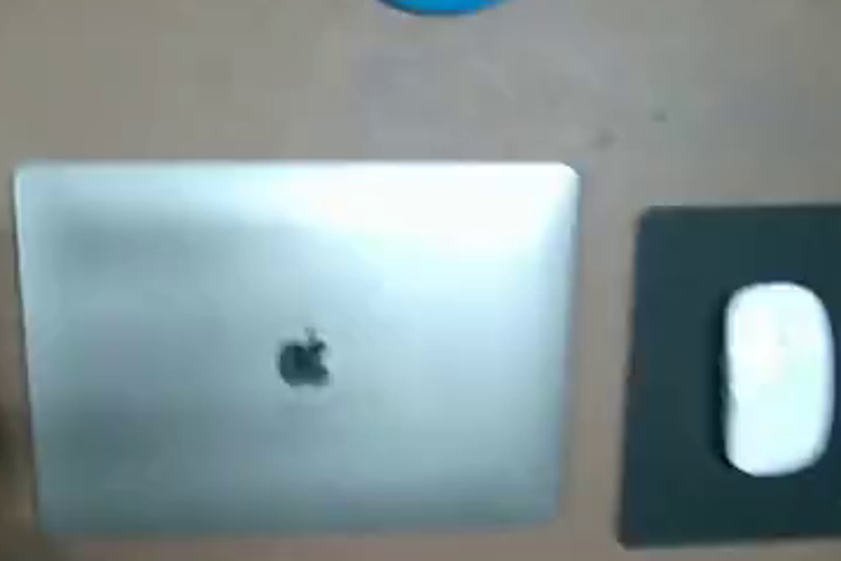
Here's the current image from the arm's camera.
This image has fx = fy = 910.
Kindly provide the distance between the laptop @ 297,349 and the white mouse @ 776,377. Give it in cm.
That's roughly 27 cm.
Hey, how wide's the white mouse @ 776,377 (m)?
Around 0.06 m across.
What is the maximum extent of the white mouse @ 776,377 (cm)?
around 11 cm
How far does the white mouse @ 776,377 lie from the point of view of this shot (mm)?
About 515 mm.
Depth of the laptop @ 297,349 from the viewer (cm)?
The depth is 51 cm.
